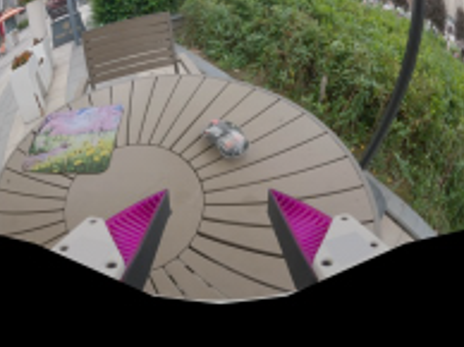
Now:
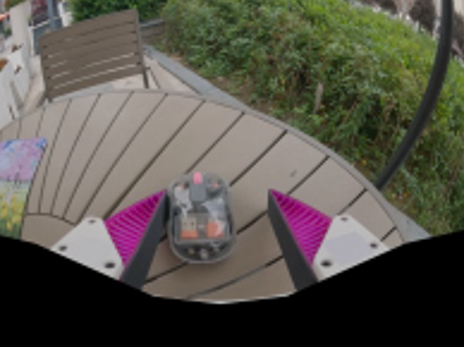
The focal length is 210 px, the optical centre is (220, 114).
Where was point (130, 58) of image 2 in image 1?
[163, 52]
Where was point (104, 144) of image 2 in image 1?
[168, 106]
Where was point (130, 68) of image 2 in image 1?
[163, 60]
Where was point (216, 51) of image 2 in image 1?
[232, 45]
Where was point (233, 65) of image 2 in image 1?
[248, 58]
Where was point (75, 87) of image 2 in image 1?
[116, 75]
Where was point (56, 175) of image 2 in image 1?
[137, 124]
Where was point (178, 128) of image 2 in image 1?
[214, 97]
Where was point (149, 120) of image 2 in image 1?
[196, 93]
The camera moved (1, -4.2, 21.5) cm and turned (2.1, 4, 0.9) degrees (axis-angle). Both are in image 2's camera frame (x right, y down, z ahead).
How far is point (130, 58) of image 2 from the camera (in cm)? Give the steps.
Same point in image 1: (163, 52)
Lens distortion: too large to triangulate
Estimated depth ≈ 82.6 cm
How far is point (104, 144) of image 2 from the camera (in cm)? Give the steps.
Same point in image 1: (168, 106)
Lens distortion: too large to triangulate
Estimated depth ≈ 26.5 cm
